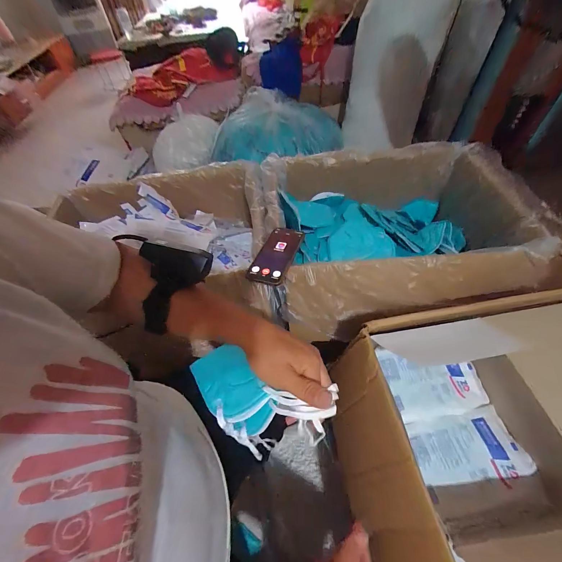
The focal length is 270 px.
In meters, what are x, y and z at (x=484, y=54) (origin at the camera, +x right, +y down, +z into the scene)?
(0.851, -0.947, 1.146)

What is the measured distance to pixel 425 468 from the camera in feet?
1.391

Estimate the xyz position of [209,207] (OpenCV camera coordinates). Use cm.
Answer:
(-22.9, -23.6, 87.6)

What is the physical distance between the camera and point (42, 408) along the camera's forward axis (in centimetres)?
16.9

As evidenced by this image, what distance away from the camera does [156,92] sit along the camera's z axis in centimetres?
164.6

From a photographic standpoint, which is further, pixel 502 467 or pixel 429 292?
pixel 429 292

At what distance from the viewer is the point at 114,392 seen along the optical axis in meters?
0.214

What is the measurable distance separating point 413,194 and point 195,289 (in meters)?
0.828

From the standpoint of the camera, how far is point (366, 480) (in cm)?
39.3

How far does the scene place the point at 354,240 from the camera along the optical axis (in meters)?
0.680

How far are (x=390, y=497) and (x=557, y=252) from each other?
0.557 m

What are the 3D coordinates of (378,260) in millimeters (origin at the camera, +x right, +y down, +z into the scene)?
(195, -41, 547)

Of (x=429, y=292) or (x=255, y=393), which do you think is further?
(x=429, y=292)

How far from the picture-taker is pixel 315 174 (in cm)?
83.0

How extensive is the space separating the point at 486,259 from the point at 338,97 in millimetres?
1761

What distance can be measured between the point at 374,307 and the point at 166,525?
0.477 metres

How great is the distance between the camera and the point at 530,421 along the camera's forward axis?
1.415 feet

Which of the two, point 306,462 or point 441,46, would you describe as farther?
point 441,46

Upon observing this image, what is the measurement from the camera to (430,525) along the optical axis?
31.9 cm

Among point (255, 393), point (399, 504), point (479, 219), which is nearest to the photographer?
point (255, 393)

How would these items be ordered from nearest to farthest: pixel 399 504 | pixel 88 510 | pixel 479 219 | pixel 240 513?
pixel 88 510
pixel 399 504
pixel 240 513
pixel 479 219

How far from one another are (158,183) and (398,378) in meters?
0.803

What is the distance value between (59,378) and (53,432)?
0.032m
